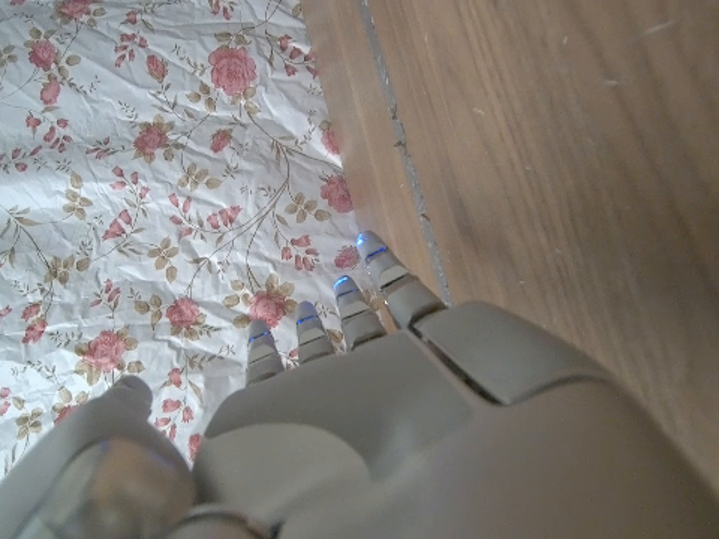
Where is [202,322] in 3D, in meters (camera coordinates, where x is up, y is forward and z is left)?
(-0.072, 0.462, 0.232)

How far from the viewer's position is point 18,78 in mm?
491

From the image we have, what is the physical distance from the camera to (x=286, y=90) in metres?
0.559

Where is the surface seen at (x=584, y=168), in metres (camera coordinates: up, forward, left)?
(0.033, 0.136, -0.078)

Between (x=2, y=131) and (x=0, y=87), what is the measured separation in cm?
6.8

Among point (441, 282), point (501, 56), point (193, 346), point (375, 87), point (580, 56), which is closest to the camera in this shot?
point (580, 56)

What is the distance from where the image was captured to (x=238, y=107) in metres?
0.550

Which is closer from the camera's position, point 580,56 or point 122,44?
point 580,56

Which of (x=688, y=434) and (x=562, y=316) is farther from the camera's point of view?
(x=562, y=316)

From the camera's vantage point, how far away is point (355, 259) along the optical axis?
0.525 metres

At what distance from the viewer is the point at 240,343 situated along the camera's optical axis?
464 mm

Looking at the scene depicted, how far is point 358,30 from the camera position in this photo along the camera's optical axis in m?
0.325

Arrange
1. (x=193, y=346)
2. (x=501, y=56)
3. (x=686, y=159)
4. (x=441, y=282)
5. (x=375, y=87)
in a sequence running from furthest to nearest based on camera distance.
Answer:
(x=193, y=346), (x=375, y=87), (x=441, y=282), (x=501, y=56), (x=686, y=159)

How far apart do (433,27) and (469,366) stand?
20.2cm

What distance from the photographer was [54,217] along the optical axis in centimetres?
47.2

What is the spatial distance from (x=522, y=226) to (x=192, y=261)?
0.456m

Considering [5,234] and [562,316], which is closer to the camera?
[562,316]

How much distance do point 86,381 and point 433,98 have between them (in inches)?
20.85

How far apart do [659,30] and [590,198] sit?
47 mm

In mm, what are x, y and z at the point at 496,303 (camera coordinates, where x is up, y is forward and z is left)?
(-18, 211, -77)

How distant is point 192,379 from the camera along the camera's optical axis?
43.6cm

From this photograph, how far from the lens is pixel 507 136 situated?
169 millimetres

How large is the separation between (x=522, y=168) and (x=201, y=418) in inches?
17.79
